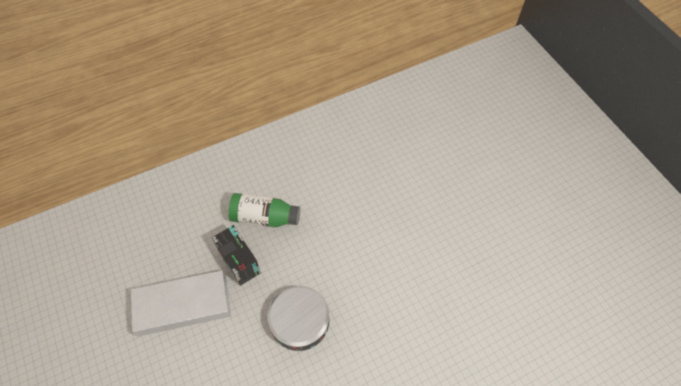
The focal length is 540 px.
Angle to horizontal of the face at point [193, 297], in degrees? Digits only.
0
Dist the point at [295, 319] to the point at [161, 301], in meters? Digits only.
0.194
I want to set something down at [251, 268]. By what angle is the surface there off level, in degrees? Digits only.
89
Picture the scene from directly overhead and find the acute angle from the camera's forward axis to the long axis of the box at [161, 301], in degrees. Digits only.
77
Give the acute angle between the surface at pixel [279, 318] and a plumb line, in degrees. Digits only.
90
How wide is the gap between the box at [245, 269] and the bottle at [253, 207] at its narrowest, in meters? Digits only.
0.019
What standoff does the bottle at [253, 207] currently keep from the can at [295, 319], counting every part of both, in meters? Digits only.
0.101
